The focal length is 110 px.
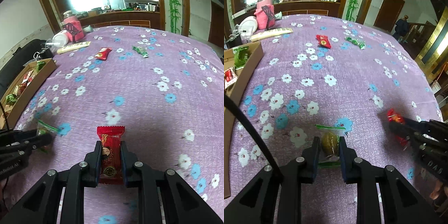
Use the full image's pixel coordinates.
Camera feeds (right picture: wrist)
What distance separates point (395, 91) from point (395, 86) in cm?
2.1

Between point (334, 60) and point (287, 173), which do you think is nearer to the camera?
point (287, 173)

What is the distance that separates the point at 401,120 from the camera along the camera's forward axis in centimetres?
14.7

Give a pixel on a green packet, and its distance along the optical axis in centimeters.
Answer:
(355,42), 26.7 centimeters

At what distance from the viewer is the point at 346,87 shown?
18.3cm

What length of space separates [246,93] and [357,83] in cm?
20.5

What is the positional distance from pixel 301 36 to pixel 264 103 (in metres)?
0.239

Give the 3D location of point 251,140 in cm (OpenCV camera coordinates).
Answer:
(-11.4, 3.9, 10.7)

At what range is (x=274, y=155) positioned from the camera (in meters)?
0.108

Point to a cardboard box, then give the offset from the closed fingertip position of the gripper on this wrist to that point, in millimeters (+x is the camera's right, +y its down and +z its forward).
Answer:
(241, 83), offset (-144, -86, -12)

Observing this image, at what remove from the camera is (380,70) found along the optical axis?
0.780ft

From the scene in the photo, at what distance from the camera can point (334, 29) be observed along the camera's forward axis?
31.0 centimetres

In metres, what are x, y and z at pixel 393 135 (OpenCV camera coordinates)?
(0.098, 0.040, 0.159)

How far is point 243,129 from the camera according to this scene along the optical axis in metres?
0.110

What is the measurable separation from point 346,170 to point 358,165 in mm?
10

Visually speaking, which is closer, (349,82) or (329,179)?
(329,179)

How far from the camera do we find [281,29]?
23.1cm

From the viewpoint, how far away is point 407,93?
22.3 cm

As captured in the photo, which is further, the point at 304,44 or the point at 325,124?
the point at 304,44

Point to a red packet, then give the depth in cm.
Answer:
(323, 41), 22.4 cm
